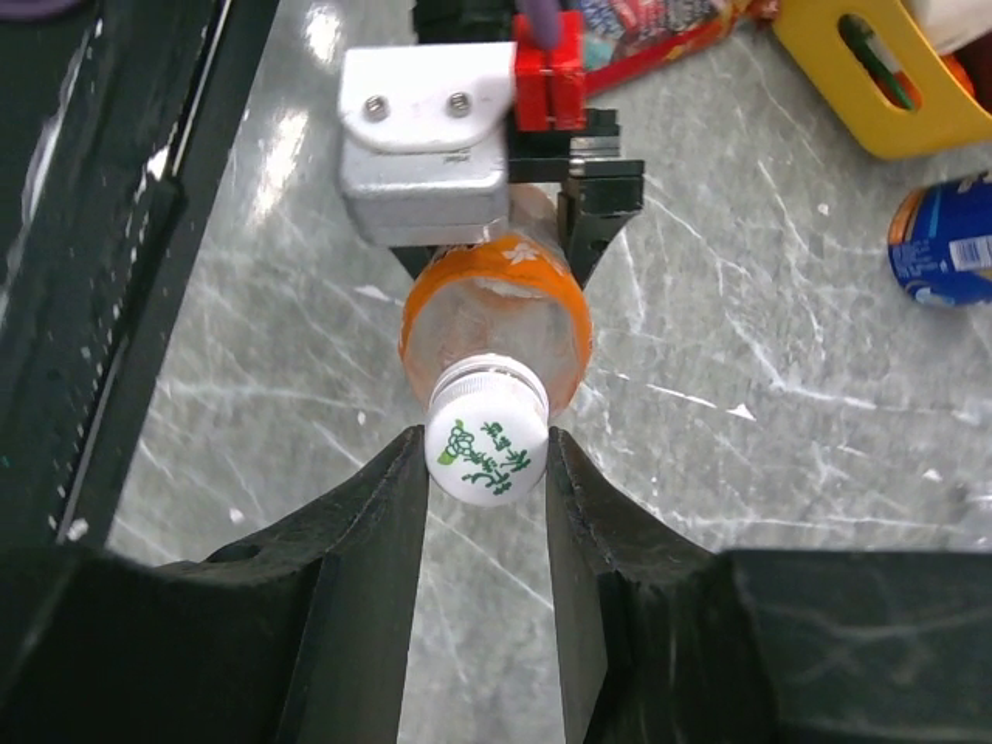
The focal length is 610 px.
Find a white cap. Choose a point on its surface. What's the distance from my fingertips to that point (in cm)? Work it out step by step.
Where the fingertips would meet: pixel (485, 444), depth ≈ 14.9 cm
White cap: pixel (487, 409), depth ≈ 13.3 cm
Forward = object depth - fingertip depth = 13.3 - 14.9 = -1.6 cm
Right of the fingertips ≈ 0.1 cm
Down from the fingertips ≈ -0.9 cm
Straight-line distance = √(forward² + right² + down²) = √((-1.6)² + 0.1² + (-0.9)²) = 1.8 cm
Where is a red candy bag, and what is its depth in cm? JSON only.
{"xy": [631, 37], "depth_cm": 41.2}
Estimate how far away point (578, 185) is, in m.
0.198
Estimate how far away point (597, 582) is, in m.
0.061
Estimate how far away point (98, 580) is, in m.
0.037
